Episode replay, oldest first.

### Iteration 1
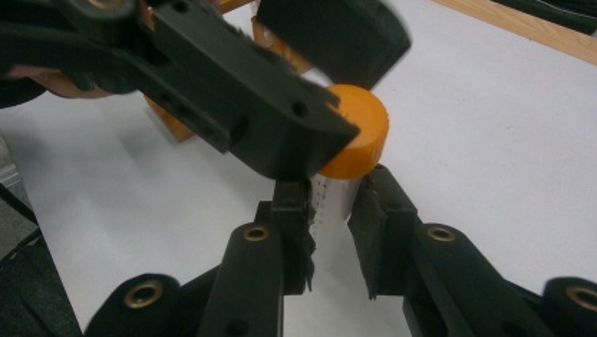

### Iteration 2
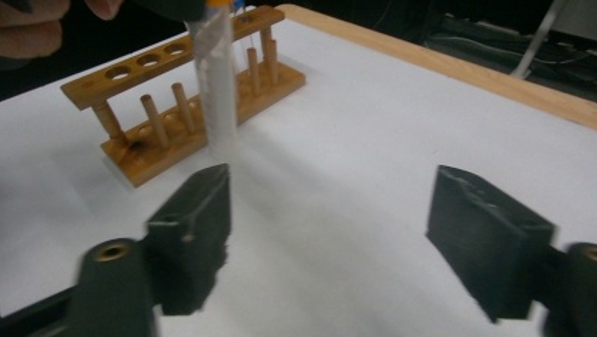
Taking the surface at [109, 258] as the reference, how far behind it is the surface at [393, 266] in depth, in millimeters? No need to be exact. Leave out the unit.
175
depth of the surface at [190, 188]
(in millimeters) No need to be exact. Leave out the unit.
83
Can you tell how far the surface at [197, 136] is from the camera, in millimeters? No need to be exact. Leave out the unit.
323
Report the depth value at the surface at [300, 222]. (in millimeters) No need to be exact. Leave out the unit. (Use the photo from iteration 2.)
266
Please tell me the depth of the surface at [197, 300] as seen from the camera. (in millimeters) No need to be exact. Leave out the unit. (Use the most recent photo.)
73
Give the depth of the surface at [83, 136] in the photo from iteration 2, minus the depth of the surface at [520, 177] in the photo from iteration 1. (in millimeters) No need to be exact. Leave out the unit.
100
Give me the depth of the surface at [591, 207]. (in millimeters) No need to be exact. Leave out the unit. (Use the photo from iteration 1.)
230
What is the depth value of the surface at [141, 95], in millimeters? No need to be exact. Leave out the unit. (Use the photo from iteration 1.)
324
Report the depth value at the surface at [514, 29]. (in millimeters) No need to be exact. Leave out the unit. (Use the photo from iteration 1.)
404
